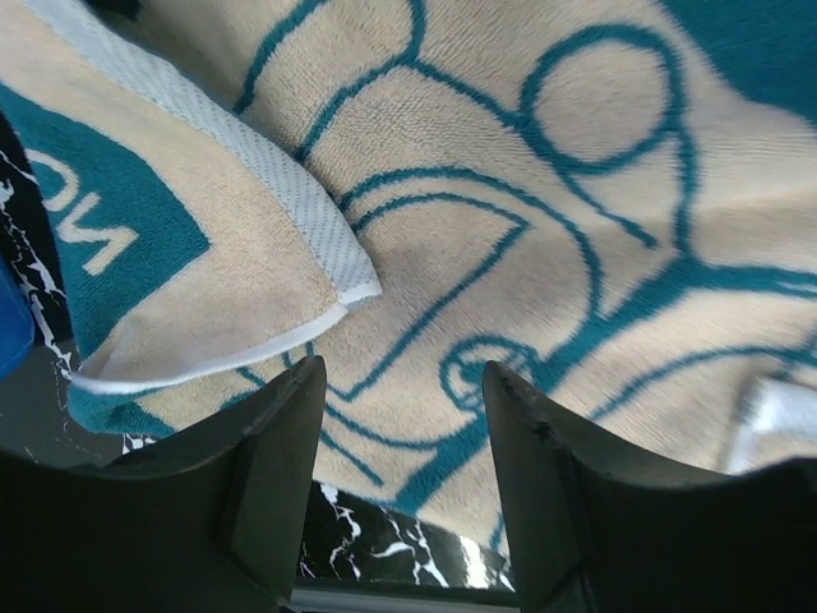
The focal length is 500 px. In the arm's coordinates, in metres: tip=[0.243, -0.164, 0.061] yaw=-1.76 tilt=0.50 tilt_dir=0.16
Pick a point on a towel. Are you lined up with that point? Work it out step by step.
Towel: pixel (571, 181)
Spot straight below the gripper: (422, 330)
Gap right in the picture ~ 0.047 m
Gap up in the picture ~ 0.053 m
Picture right, in the arm's axes = (cos(yaw), sin(yaw)) = (cos(-1.76), sin(-1.76)) = (-0.188, -0.982)
Picture up, in the arm's axes = (-sin(yaw), cos(yaw)) = (0.982, -0.188)
Move = gap right * picture right + gap up * picture up = 0.047 * (-0.188, -0.982) + 0.053 * (0.982, -0.188) = (0.043, -0.056) m
New position = tip + move = (0.243, -0.164) + (0.043, -0.056) = (0.286, -0.220) m
Distance to move = sqrt(0.043**2 + (-0.056)**2) = 0.071 m
Lined up (within 0.02 m)? 0.071 >= 0.02, so no
